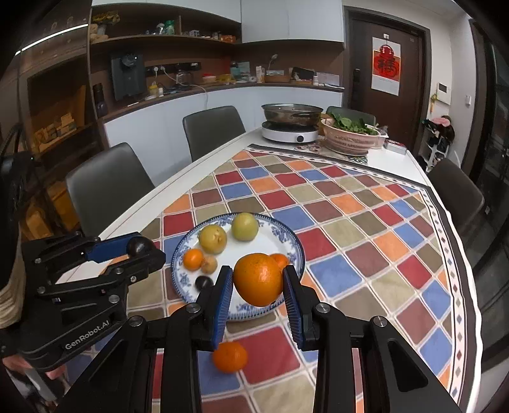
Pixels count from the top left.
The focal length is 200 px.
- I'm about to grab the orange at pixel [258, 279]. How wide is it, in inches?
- 1.1 inches
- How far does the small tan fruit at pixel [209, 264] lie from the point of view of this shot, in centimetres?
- 28.2 centimetres
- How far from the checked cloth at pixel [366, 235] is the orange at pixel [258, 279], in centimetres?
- 32.7 centimetres
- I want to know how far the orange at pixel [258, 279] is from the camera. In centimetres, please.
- 10.1 centimetres
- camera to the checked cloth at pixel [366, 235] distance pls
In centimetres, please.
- 34.7 centimetres
